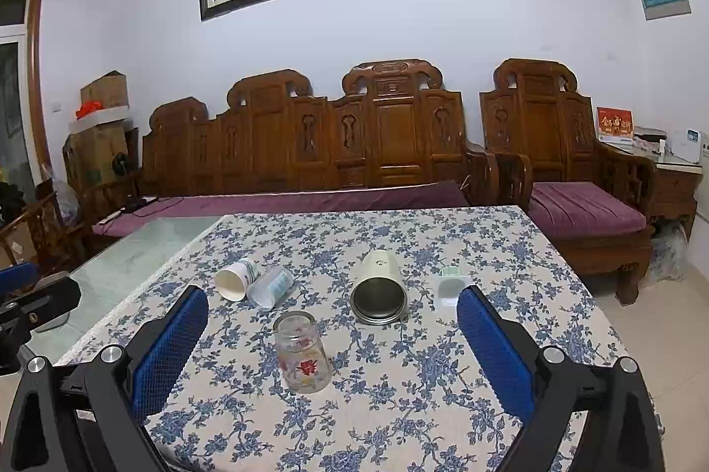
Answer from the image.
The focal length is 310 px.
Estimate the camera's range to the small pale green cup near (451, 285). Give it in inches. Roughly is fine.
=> 19
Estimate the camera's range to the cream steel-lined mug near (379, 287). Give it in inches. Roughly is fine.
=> 20
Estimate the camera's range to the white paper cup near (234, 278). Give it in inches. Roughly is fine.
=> 22
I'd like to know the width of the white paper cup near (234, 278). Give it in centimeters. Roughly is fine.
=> 7
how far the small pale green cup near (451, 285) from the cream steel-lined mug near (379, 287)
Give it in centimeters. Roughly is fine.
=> 12
